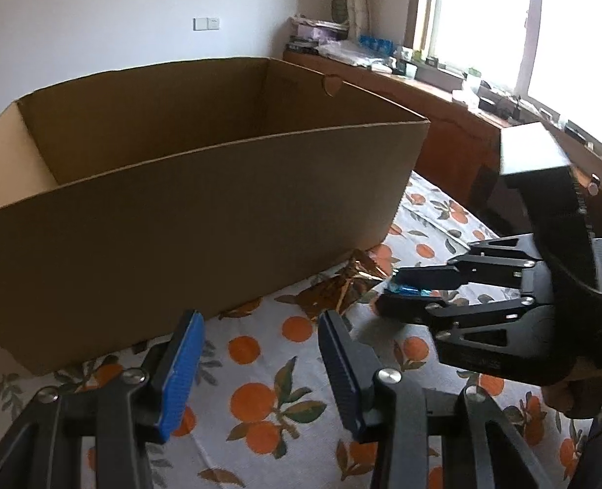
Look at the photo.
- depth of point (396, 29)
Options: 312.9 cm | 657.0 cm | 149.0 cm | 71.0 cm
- 149.0 cm
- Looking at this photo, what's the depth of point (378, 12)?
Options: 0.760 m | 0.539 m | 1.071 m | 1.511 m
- 1.511 m
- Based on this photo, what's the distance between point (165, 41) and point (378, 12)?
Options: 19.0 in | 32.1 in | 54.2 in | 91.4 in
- 54.2 in
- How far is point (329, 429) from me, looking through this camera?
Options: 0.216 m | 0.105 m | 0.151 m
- 0.151 m
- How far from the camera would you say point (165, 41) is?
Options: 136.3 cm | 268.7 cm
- 136.3 cm
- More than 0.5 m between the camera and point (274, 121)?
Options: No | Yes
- No
